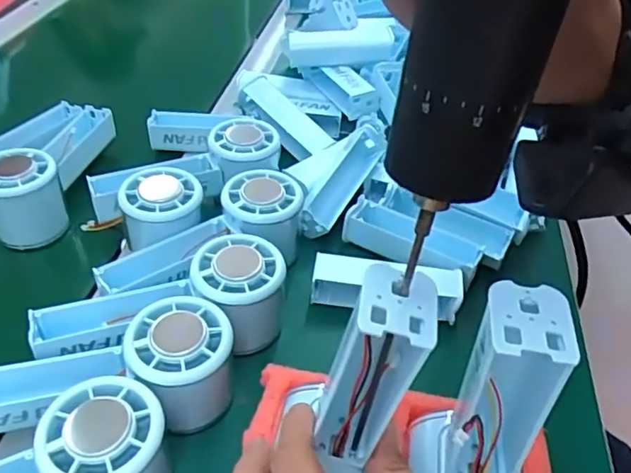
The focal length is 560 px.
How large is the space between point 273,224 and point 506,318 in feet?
0.704

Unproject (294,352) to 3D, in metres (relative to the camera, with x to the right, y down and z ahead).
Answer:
(-0.014, 0.080, 0.386)

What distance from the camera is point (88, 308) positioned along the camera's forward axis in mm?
334

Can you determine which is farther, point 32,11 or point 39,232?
point 32,11

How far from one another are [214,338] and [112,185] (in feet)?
0.616

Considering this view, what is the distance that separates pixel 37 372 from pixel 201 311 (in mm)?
95

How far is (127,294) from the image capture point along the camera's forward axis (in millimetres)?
338

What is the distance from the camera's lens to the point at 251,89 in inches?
20.51

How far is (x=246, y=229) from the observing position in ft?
1.233

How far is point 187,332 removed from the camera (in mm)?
302

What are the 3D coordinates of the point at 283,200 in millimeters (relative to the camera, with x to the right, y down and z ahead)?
(-22, -25, 391)

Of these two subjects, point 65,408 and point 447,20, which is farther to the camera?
point 65,408

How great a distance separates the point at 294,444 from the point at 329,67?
0.421m

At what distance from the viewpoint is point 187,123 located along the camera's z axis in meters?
0.520

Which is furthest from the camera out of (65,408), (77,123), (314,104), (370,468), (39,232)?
(314,104)

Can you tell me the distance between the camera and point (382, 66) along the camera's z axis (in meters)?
0.547

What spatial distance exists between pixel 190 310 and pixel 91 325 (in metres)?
0.075

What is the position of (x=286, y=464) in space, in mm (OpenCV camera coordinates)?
(-11, 84, 207)

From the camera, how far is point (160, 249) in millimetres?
377

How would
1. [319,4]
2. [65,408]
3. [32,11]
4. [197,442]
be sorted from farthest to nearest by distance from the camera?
[32,11] > [319,4] > [197,442] > [65,408]

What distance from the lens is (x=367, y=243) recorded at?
1.419 ft

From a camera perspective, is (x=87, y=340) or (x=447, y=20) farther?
(x=87, y=340)

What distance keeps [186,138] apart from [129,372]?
28.1cm
